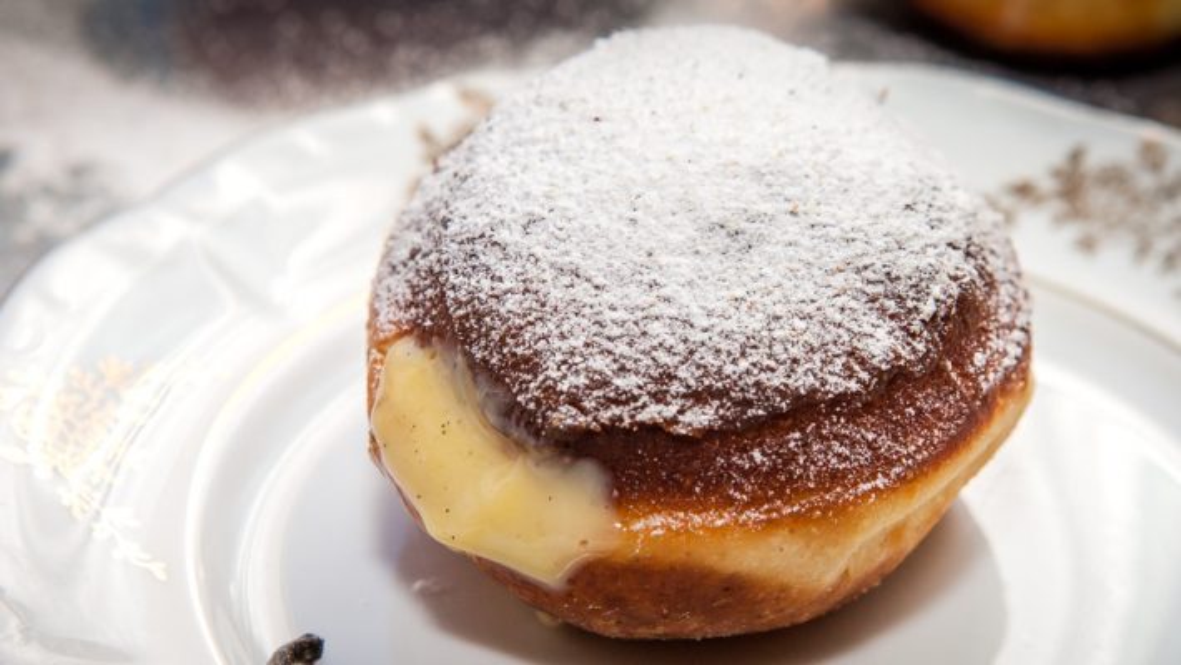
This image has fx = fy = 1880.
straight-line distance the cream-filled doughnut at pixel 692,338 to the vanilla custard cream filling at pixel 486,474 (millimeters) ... 32
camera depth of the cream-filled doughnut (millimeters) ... 238
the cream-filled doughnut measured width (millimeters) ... 85
